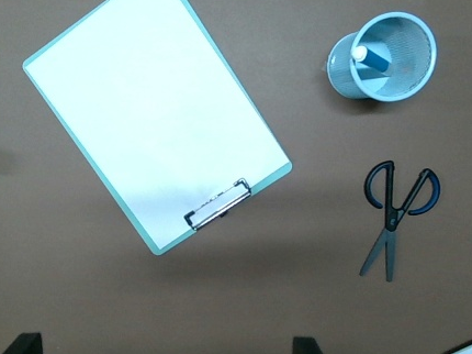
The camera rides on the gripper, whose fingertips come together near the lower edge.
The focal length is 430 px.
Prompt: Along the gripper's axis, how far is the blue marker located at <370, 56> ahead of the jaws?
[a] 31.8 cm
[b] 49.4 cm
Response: a

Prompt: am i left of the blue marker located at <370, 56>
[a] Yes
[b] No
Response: a

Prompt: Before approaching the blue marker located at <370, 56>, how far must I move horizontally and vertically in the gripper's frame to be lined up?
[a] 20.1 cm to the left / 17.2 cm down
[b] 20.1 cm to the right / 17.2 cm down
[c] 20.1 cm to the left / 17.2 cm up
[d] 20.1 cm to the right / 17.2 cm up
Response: d

